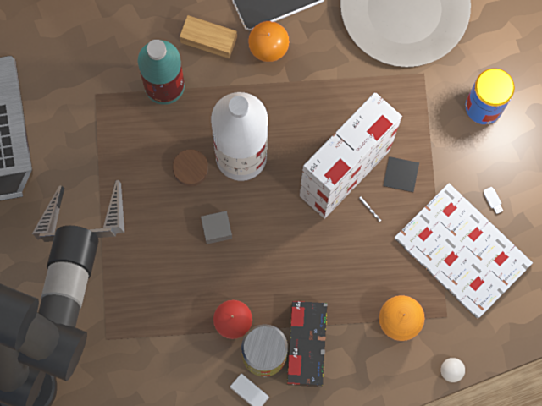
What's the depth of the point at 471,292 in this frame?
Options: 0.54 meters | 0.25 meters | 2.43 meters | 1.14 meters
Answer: 2.43 meters
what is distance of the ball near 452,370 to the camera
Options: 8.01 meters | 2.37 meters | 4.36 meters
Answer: 2.37 meters
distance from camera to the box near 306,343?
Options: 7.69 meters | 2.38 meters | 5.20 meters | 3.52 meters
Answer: 2.38 meters
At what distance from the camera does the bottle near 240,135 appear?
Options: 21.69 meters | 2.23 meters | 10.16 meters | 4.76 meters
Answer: 2.23 meters
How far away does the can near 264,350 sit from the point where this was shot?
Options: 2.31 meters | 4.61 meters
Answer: 2.31 meters
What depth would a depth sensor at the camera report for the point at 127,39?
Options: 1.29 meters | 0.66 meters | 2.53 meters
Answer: 2.53 meters
